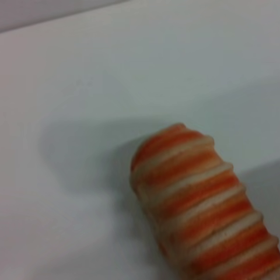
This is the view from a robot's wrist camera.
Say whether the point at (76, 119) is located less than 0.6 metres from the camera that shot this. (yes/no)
yes
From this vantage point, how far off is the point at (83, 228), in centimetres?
23.2 centimetres
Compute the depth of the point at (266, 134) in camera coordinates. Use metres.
0.263 metres
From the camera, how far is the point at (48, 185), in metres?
0.242 metres
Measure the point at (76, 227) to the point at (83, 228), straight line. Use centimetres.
0.5 centimetres
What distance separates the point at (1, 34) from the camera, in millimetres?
288 millimetres
